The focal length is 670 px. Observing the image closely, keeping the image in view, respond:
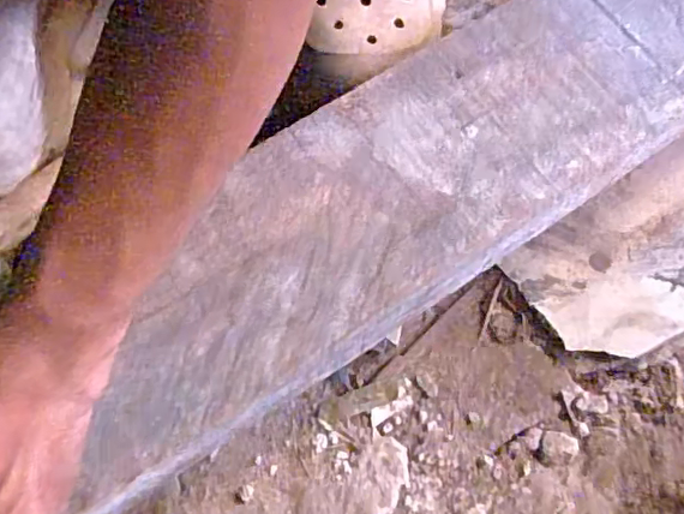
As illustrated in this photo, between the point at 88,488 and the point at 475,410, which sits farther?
the point at 475,410

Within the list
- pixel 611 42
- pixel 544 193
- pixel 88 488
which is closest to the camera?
pixel 88 488

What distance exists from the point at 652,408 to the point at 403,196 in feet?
0.682

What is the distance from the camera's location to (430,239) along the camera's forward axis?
35.6 centimetres

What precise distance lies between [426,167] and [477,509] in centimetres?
20.2

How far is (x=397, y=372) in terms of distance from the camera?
41.7cm

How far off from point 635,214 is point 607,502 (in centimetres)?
18.7

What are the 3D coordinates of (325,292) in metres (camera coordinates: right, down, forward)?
(-0.008, 0.018, 0.346)

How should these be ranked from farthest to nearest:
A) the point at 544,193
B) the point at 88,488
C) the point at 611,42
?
the point at 611,42 → the point at 544,193 → the point at 88,488

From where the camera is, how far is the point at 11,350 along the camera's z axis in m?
0.282

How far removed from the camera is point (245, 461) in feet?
1.299

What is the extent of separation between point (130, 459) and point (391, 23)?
313 millimetres

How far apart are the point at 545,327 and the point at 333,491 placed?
0.543 feet

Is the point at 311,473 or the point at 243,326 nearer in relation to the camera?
the point at 243,326

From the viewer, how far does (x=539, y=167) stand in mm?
372

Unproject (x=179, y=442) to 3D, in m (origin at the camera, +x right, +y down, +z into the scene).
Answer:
(-0.077, 0.089, 0.322)

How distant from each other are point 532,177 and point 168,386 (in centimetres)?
22.2

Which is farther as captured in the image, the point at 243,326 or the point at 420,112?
the point at 420,112

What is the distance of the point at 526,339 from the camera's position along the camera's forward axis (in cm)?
42.1

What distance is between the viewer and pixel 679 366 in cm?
41.5

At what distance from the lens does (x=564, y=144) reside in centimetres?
37.8

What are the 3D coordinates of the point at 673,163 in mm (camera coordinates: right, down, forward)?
(232, -65, 461)

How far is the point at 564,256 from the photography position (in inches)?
17.13
